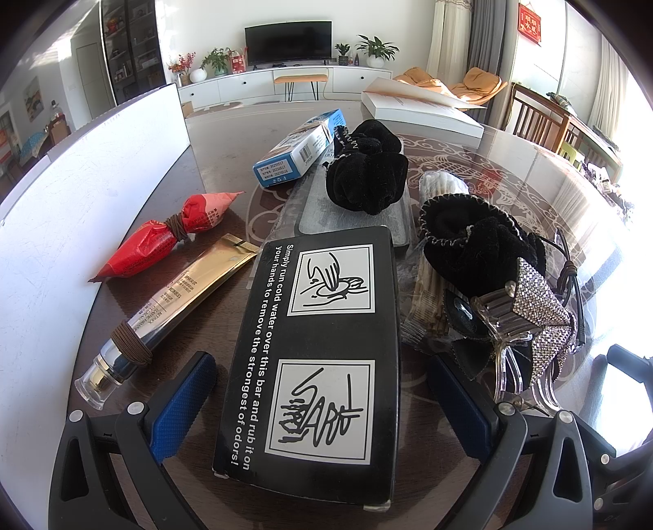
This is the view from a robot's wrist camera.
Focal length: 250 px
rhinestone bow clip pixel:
(534, 326)
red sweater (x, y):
not in this picture
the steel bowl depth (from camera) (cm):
no steel bowl visible
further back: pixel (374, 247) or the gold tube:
gold tube
